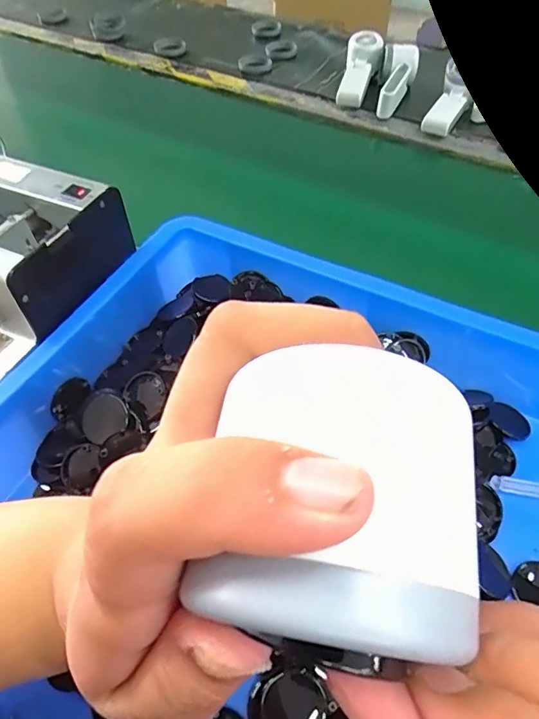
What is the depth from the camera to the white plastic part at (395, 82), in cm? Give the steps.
Edges: (402, 43), (388, 119)
Real size across the line of sight ≈ 12.4 cm
Size in the image = √((402 − 388)² + (119 − 43)²) = 77 px
Focal length ≈ 480 px
Distance = focal length × real size / size in the image = 480 × 12.4 / 77 = 77.3 cm
